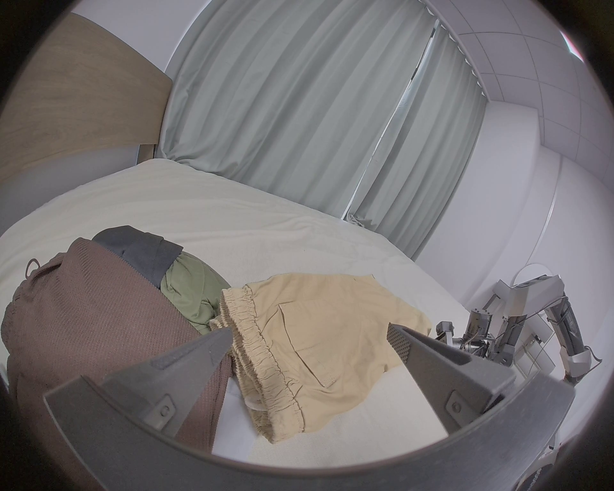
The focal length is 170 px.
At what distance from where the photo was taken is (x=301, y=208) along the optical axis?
41.20 inches

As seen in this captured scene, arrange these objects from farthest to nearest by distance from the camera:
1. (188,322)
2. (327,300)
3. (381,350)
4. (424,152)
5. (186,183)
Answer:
(424,152)
(186,183)
(327,300)
(381,350)
(188,322)

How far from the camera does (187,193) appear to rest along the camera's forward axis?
48.8 centimetres

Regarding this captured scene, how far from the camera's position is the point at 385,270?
0.682 metres

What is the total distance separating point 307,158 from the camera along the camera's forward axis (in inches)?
41.23

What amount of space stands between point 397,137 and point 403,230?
978 millimetres

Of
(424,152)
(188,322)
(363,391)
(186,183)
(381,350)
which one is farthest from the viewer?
(424,152)

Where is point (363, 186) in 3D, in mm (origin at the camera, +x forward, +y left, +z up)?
(1289, -466, 493)

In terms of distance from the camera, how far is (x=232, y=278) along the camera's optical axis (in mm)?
282

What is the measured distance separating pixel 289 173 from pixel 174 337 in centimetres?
111.9

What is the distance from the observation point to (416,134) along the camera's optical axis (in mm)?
1094

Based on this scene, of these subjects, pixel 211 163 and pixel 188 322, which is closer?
pixel 188 322

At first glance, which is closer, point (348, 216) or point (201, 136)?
point (201, 136)

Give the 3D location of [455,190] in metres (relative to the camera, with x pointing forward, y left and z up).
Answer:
(1.578, -1.870, 0.691)

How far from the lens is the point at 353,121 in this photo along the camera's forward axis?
972 mm

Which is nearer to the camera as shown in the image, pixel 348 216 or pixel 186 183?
pixel 186 183

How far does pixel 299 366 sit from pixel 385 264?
2.388ft

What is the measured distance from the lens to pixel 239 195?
2.407 ft

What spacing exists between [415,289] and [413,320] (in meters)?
0.336

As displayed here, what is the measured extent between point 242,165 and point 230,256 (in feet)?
2.800

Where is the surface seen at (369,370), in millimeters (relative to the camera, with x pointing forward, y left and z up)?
(193, -90, -179)

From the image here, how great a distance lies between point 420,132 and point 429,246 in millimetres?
1370

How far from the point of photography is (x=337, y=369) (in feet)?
0.585
